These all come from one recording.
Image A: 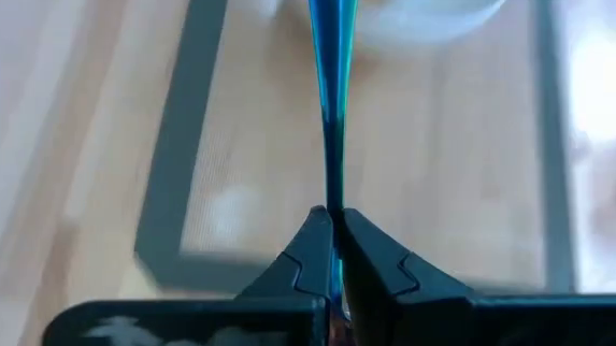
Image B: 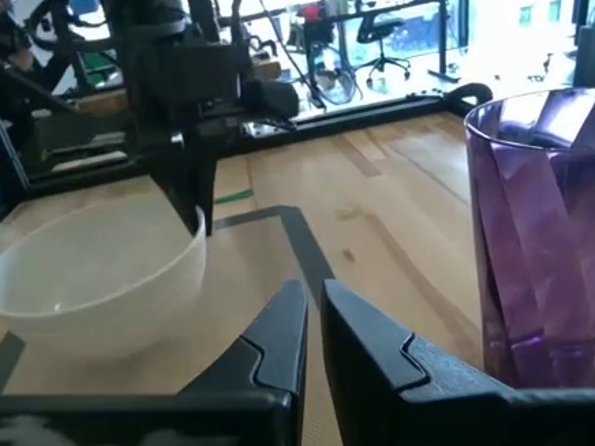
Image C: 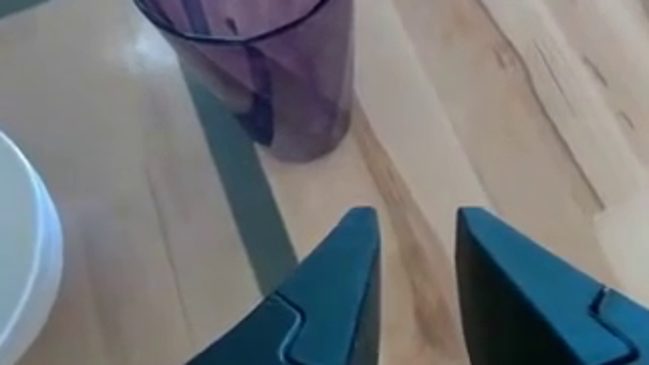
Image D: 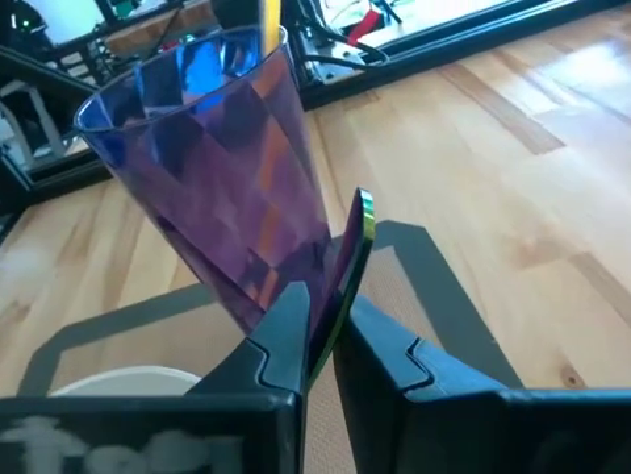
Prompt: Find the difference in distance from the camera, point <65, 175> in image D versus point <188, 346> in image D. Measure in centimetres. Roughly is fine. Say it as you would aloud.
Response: twenty-three centimetres

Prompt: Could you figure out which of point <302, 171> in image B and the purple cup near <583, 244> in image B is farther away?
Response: point <302, 171> in image B

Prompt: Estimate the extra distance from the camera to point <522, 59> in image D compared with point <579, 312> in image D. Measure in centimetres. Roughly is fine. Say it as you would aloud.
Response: twenty-one centimetres

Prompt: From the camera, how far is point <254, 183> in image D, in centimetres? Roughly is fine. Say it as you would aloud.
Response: sixteen centimetres

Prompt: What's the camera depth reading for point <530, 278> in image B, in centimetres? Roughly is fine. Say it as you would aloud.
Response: twenty centimetres

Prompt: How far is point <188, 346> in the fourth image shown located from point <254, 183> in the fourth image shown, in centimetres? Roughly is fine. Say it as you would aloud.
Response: fifteen centimetres

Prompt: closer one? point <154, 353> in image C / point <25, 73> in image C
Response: point <154, 353> in image C

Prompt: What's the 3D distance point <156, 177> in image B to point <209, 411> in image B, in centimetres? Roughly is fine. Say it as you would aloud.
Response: thirty centimetres

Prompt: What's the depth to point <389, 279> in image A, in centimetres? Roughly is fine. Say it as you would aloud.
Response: six centimetres

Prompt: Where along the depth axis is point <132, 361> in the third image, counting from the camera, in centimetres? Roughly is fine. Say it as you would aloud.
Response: thirty-five centimetres

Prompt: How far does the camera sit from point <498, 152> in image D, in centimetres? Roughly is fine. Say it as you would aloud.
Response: thirty-three centimetres

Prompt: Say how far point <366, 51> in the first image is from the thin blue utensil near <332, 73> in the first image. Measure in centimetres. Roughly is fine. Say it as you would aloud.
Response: eighteen centimetres

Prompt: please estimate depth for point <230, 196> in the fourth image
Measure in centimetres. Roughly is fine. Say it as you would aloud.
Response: sixteen centimetres

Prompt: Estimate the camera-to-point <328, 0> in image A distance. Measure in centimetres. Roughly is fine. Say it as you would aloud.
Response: eight centimetres

